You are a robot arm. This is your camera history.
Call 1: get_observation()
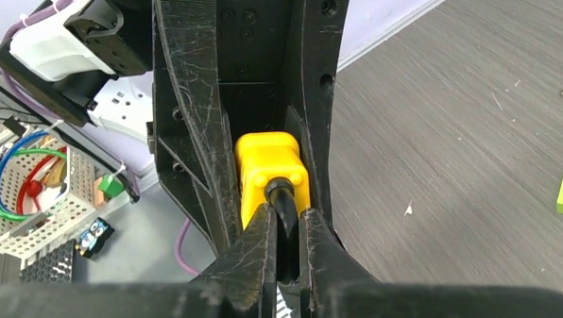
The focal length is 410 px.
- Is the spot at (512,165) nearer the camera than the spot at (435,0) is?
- Yes
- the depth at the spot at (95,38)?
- 11.3 in
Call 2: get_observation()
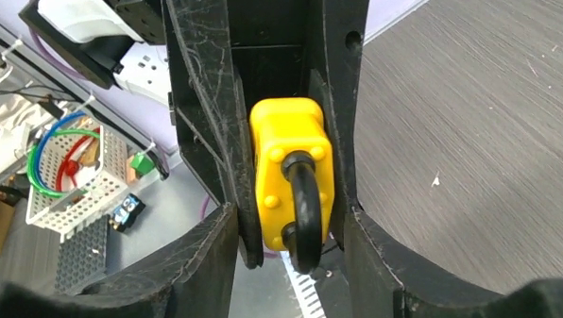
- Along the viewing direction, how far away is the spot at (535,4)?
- 23.1 in
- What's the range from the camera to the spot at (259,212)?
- 5.6 in
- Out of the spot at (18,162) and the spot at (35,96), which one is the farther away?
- The spot at (18,162)
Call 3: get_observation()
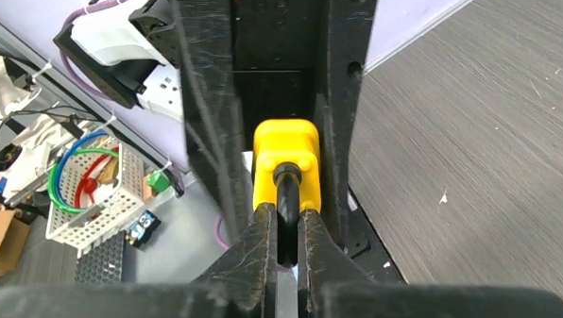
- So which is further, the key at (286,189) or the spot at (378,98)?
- The spot at (378,98)
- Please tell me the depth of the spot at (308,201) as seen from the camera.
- 6.0 in
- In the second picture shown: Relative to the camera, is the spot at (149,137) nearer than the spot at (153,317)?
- No
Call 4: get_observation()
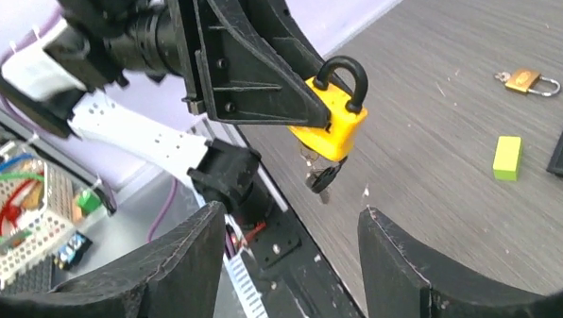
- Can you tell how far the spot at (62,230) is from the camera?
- 33.1 in
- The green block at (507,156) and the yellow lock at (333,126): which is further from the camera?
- The green block
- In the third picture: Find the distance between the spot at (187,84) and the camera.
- 7.5 in
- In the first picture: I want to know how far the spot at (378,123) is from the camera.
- 25.2 in
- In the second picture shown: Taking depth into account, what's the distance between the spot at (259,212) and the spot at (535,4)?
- 25.1 in
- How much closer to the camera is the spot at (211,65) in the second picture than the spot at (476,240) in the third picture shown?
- 12.9 in
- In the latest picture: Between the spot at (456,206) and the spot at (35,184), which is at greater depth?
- The spot at (35,184)
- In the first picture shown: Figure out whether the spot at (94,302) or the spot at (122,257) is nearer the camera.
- The spot at (94,302)
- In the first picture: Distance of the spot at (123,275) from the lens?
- 27.5 in
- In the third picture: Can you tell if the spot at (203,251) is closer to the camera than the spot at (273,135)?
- No
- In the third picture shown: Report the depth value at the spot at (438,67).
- 26.6 in
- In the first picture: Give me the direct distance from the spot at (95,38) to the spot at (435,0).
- 25.7 in
